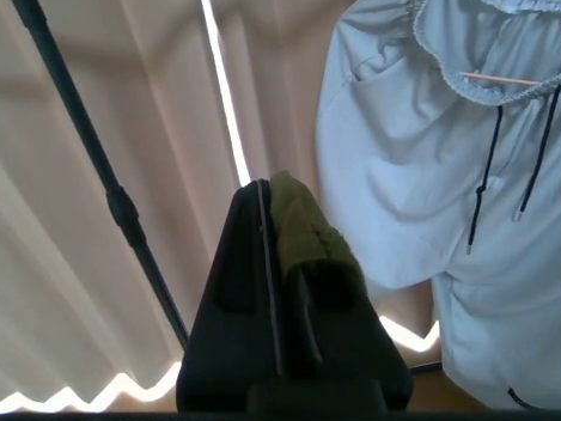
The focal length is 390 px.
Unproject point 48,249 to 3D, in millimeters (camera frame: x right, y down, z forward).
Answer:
(-480, 80, 754)

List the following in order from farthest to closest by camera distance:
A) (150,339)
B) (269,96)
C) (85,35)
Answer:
1. (150,339)
2. (269,96)
3. (85,35)

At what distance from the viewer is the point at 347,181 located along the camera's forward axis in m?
0.687

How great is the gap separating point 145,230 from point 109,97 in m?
0.282

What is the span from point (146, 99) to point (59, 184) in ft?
0.781

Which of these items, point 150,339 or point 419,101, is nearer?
point 419,101

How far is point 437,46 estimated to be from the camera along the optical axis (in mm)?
496

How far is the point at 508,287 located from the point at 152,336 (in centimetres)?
86.5

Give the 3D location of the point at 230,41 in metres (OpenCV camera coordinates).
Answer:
(-0.073, -0.240, 0.547)

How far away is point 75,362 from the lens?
1087mm

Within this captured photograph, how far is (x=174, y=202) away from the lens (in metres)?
0.787

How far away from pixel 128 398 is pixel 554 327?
113.8 centimetres

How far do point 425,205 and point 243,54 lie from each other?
14.22 inches

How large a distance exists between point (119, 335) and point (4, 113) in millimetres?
630

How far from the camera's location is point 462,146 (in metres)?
0.531

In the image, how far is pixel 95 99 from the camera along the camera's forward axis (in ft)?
1.904

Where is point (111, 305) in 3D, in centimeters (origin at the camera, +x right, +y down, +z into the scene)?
(-41.3, 23.3, 91.0)

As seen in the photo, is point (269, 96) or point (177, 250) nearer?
point (269, 96)

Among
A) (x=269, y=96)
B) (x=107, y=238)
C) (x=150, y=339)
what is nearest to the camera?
(x=269, y=96)

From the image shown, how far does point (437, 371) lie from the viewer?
44.17 inches

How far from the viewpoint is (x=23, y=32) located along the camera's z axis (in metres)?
0.538

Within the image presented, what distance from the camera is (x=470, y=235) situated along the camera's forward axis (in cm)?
57.0
